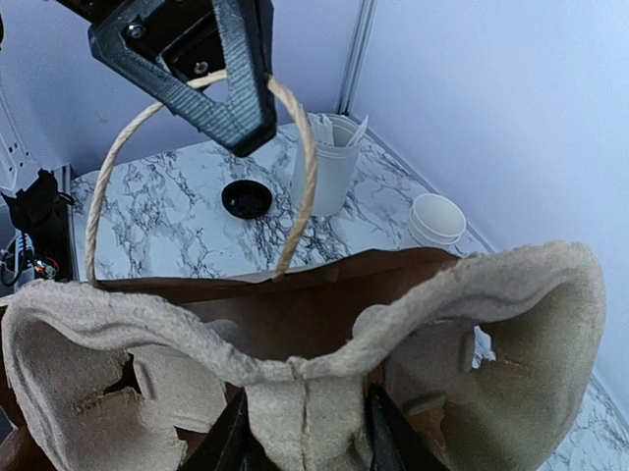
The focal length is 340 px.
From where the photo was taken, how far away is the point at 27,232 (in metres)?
0.415

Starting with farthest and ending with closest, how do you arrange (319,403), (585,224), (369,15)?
(369,15) > (585,224) > (319,403)

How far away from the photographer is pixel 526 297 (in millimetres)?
73

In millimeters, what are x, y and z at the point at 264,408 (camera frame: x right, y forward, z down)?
(-9, 68, 39)

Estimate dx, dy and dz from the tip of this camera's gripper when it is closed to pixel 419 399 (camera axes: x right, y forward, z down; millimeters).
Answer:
(39, 14, 8)

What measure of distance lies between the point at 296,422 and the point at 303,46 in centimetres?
82.9

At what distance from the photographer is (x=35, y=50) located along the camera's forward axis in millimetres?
419

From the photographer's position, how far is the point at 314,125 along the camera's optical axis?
0.464 metres

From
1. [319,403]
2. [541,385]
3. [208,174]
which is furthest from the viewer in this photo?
[208,174]

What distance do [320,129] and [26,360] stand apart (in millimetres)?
444

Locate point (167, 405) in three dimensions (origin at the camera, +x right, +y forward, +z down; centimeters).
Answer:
(-5.3, 11.0, 6.6)

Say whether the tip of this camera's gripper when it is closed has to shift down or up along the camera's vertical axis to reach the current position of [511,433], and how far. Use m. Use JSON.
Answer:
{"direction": "down", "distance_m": 0.023}

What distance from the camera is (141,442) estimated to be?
0.111 m

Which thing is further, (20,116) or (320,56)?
(320,56)

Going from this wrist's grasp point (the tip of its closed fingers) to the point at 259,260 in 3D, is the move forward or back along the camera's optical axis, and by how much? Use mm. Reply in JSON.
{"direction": "forward", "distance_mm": 439}

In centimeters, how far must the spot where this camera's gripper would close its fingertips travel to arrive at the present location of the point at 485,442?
7.5

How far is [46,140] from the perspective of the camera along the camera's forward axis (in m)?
0.554

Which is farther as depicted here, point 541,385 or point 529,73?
point 529,73

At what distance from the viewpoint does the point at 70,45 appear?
455 millimetres

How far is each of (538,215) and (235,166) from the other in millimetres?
609

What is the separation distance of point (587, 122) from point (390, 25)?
1.640ft

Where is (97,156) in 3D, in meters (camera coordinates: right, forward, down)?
(-0.466, 0.648, -0.171)

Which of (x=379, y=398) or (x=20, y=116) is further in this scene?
(x=20, y=116)

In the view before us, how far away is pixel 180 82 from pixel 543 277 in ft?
0.395

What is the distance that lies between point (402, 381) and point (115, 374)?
4.23 inches

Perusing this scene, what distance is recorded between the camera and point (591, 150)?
410mm

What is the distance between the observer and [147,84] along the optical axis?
0.099m
